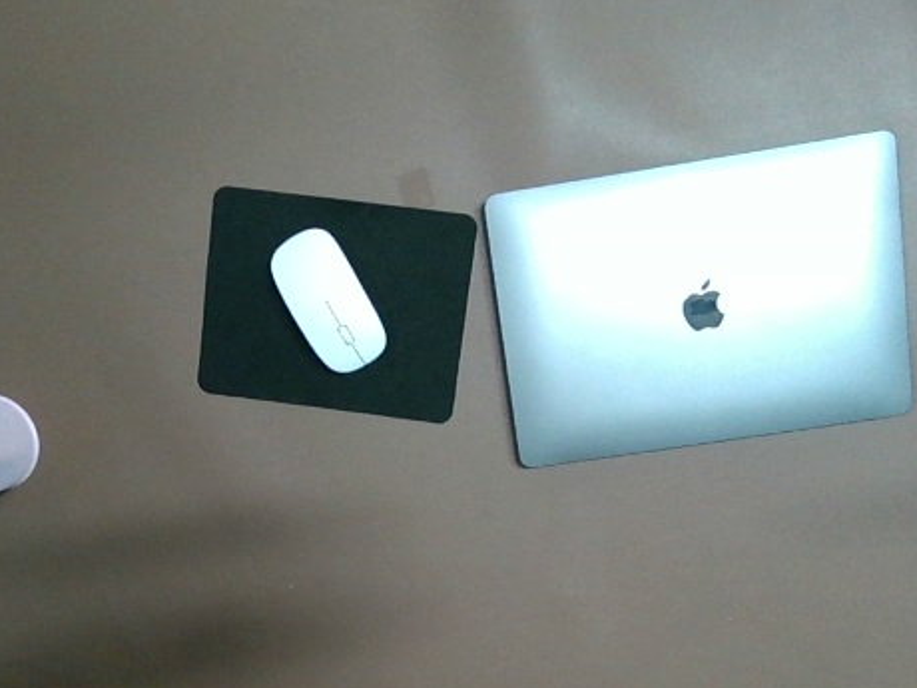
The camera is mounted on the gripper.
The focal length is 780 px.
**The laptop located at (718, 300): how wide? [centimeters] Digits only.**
21.0

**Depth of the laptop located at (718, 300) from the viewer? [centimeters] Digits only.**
58.2

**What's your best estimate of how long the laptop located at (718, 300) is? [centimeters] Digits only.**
30.1

